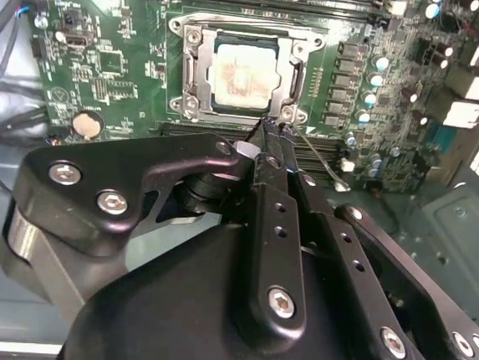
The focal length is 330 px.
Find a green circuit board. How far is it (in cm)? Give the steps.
Pixel: (112, 42)
Edge pixels: (41, 74), (445, 74)
Span in the image = 445 - 41 = 404 px
Physical span ~ 28.6 cm
Distance = focal length * physical span / span in the image = 330 * 28.6 / 404 = 23.4 cm
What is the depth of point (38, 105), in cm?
26.0
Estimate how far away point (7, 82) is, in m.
0.250
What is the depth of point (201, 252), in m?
0.074
